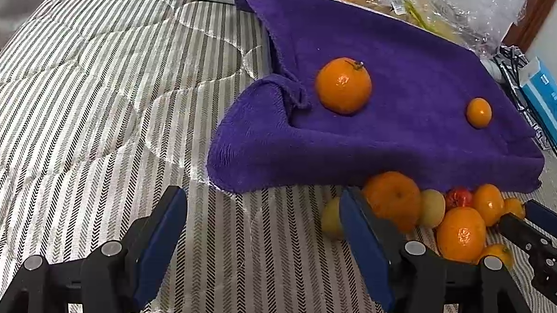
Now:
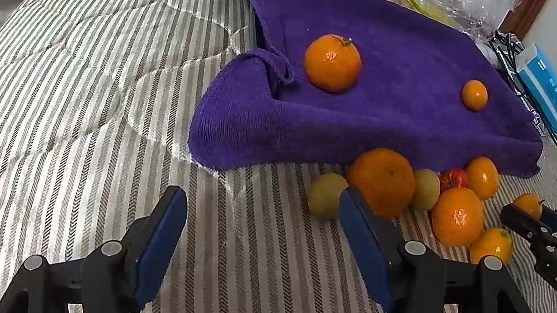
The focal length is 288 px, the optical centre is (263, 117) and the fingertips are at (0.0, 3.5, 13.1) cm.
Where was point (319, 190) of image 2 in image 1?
[332, 211]
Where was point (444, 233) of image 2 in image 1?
[448, 250]
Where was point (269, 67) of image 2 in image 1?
[284, 93]
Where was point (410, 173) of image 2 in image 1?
[417, 194]
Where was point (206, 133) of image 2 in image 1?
[224, 158]
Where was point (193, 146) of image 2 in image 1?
[211, 170]
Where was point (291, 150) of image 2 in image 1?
[304, 173]
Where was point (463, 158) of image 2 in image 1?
[467, 176]
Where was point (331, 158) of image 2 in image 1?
[343, 181]
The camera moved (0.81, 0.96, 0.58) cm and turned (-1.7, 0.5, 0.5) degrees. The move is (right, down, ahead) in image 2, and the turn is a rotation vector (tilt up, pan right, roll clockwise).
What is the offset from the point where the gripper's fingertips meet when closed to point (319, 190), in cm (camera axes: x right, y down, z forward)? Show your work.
Match in image 1: (332, 211)
Lens distortion: too large to triangulate
Depth by eye ≈ 14.7 cm
Right of the camera ≈ 3.0 cm
Down from the camera ≈ 3.8 cm
Offset = (right, down, depth) − fingertips = (3.0, 3.8, 14.7) − (0.0, 3.5, 13.1) = (3.0, 0.3, 1.6) cm
Between the fingers? maybe
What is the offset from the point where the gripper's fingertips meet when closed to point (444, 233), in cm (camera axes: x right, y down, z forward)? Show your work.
Match in image 1: (448, 250)
Lens distortion: too large to triangulate
Depth by eye ≈ 14.4 cm
Right of the camera ≈ 11.4 cm
Down from the camera ≈ 7.3 cm
Offset = (right, down, depth) − fingertips = (11.4, 7.3, 14.4) − (0.0, 3.5, 13.1) = (11.4, 3.8, 1.3) cm
Between the fingers? no
